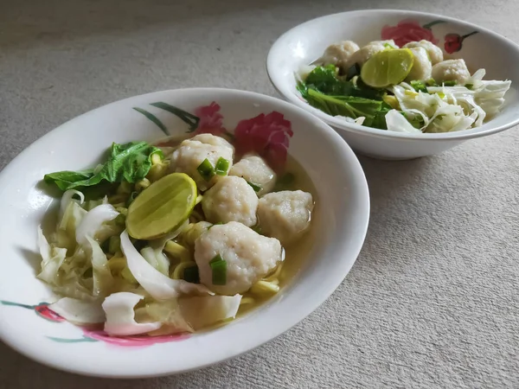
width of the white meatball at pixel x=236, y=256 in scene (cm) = 4
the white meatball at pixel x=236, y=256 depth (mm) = 340
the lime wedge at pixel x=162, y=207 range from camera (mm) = 362
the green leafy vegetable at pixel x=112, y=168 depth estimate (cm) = 39
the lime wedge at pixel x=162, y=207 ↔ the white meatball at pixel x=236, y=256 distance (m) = 0.05
